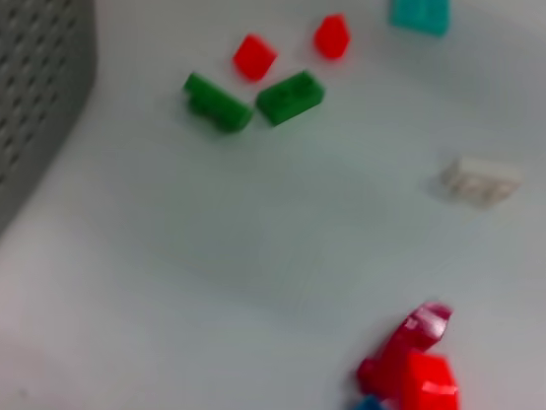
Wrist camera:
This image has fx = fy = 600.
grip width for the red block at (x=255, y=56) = 2 cm
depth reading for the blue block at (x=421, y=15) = 34 cm
